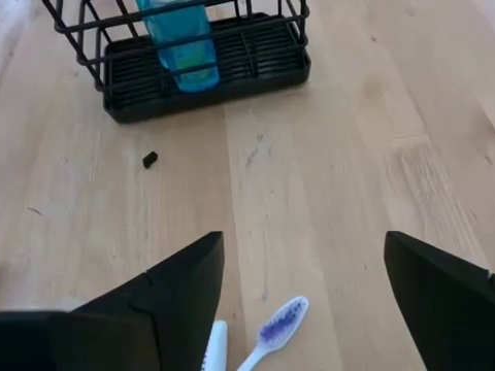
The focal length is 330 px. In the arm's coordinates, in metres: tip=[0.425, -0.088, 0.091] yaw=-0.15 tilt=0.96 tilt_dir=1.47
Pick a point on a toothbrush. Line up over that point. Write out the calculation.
Toothbrush: at (277, 330)
Going straight down, the gripper lands at: (301, 302)
Offset right in the picture ≈ -0.012 m
Offset up in the picture ≈ -0.013 m
Picture right, in the arm's axes = (cos(yaw), sin(yaw)) = (cos(-0.15), sin(-0.15)) = (0.989, -0.149)
Picture up, in the arm's axes = (-sin(yaw), cos(yaw)) = (0.149, 0.989)
Move = offset right × picture right + offset up × picture up = -0.012 × (0.989, -0.149) + (-0.013) × (0.149, 0.989) = (-0.014, -0.011) m
New position = tip + move = (0.425, -0.088) + (-0.014, -0.011) = (0.411, -0.099) m
Length of the move = √((-0.014)² + (-0.011)²) = 0.018 m
Already lined up (within 0.02 m)? 0.018 < 0.02, so yes
